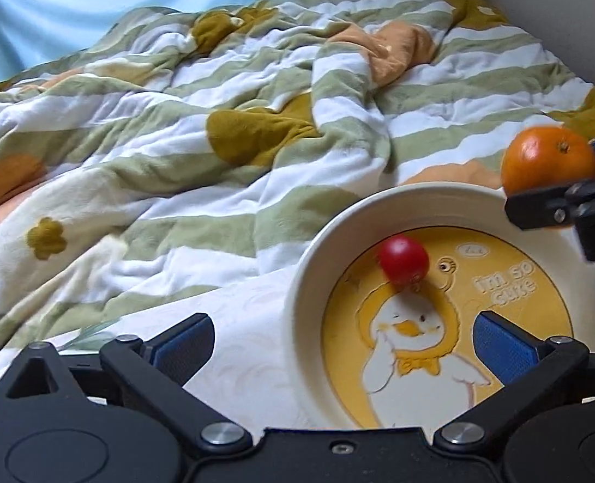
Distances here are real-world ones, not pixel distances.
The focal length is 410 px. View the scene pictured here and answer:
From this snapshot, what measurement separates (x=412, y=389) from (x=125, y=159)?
54.5 cm

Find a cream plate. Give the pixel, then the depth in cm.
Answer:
[322,247], 24.4 cm

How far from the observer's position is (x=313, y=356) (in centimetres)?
22.0

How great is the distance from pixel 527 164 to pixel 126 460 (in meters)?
0.191

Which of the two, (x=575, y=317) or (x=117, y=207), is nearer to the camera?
(x=575, y=317)

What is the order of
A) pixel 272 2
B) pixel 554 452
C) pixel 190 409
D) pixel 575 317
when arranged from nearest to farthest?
pixel 554 452, pixel 190 409, pixel 575 317, pixel 272 2

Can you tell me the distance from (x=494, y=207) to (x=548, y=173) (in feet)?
0.301

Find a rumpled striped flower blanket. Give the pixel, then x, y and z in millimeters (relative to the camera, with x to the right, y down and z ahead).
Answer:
(152, 149), at (-227, -140, 595)

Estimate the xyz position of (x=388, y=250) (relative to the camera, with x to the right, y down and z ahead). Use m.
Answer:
(0.055, 0.006, 0.245)

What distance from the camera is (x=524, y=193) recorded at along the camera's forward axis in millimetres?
153

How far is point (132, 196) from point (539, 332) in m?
0.552

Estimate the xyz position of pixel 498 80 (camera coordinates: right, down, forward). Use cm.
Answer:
(38.1, -30.9, 66.8)

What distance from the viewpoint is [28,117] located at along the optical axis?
59.7 cm

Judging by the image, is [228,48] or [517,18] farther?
[517,18]

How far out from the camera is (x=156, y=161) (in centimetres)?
58.6

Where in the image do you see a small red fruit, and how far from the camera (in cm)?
(403, 261), 23.8 cm

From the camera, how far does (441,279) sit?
0.821 feet

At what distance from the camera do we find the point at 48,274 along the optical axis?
0.521 meters

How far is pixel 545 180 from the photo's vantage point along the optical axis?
0.533 ft

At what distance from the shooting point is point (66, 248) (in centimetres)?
53.6
